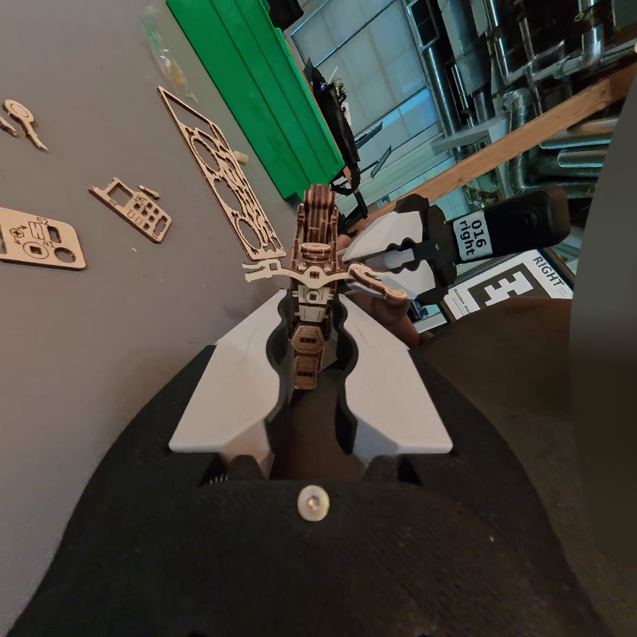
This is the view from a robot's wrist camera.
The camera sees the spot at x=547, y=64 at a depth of 2.793 m.
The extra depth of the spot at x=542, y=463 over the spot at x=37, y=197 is 0.051 m.
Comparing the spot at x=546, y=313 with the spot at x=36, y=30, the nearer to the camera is the spot at x=36, y=30.
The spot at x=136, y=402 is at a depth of 0.115 m.
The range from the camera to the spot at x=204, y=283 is 0.186 m.
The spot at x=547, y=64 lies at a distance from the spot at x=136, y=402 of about 4.480 m.
